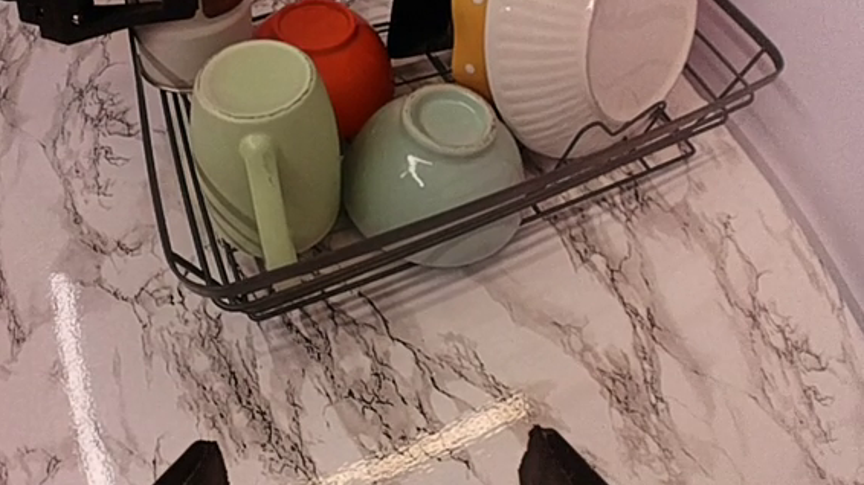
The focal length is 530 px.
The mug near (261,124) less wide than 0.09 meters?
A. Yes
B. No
A.
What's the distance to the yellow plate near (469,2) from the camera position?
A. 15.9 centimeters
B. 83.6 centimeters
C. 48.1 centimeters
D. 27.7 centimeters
D.
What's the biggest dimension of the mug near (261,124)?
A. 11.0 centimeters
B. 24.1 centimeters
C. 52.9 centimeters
A.
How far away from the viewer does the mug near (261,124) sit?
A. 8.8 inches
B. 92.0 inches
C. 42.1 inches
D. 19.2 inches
A.
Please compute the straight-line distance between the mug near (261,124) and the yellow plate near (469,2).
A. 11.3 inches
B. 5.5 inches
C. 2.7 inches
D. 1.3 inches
B.
